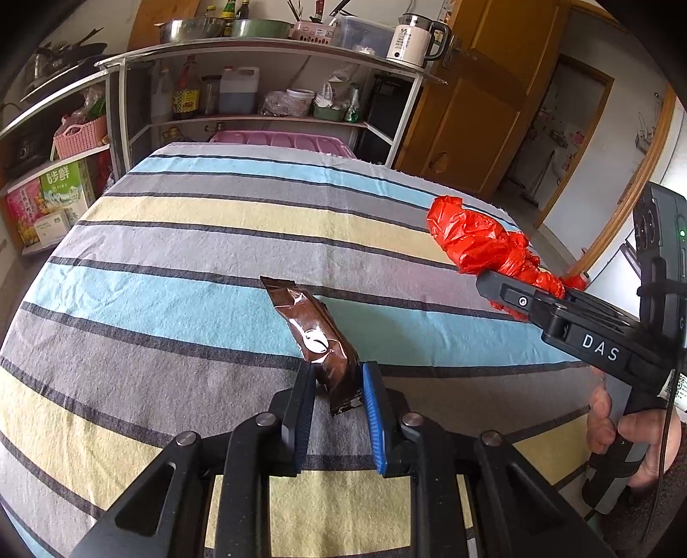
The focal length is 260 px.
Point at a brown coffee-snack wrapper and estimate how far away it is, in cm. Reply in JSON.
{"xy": [323, 345], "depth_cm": 12.5}
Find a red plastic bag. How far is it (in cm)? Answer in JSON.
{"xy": [473, 239], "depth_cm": 14.7}
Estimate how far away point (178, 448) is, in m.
0.059
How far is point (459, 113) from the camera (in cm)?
90.0
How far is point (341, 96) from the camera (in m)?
0.887
